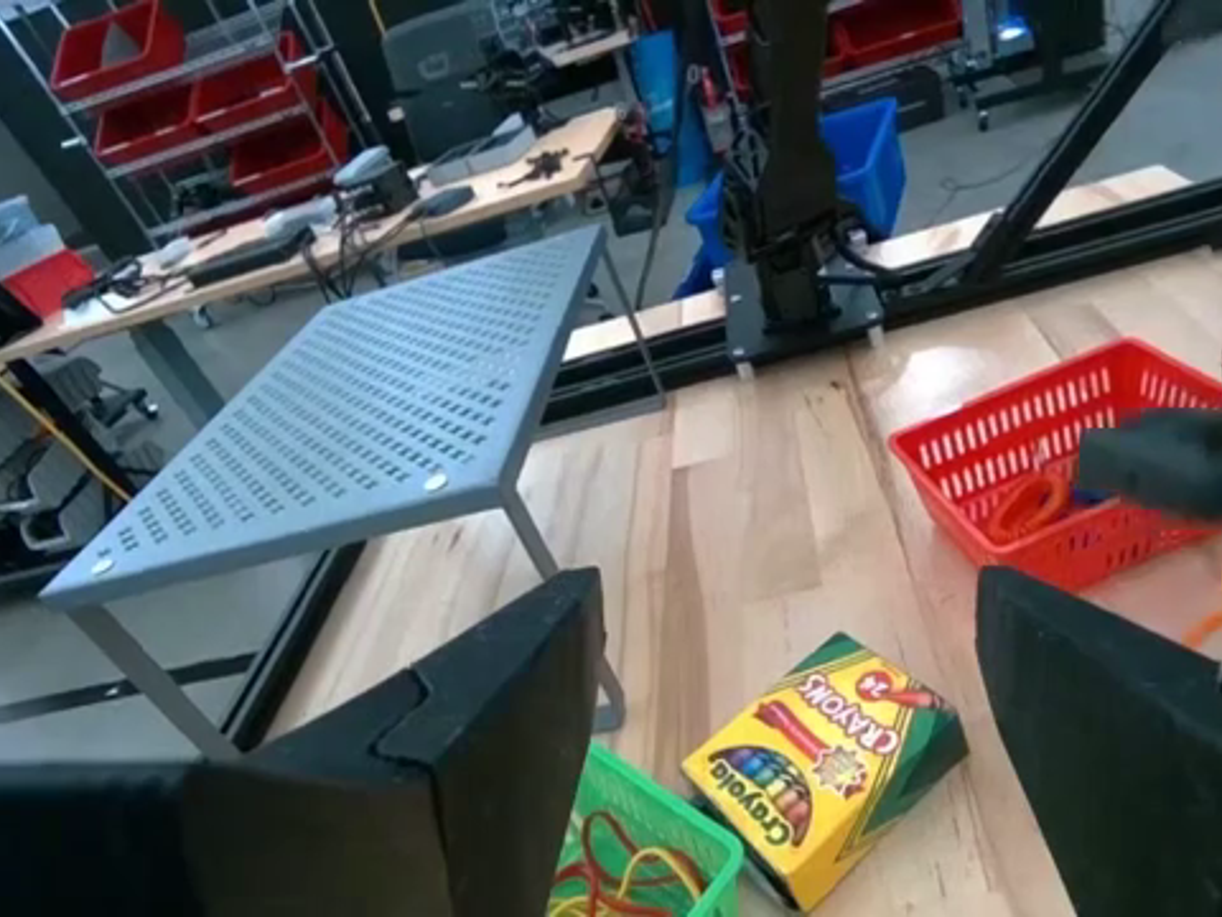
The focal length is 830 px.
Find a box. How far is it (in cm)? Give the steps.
Pixel: (841, 747)
Edge pixels: (762, 698), (890, 826)
Size in pixels = √((890 - 762)² + (826 - 698)²) = 181 px
Real size ≈ 7.4 cm
Distance = focal length · real size / size in pixels = 830 · 7.4 / 181 = 33.9 cm
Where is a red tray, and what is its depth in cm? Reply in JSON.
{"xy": [1009, 436], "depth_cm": 46.0}
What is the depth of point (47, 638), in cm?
235.5
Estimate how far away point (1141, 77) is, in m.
0.56
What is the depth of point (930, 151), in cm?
352.4
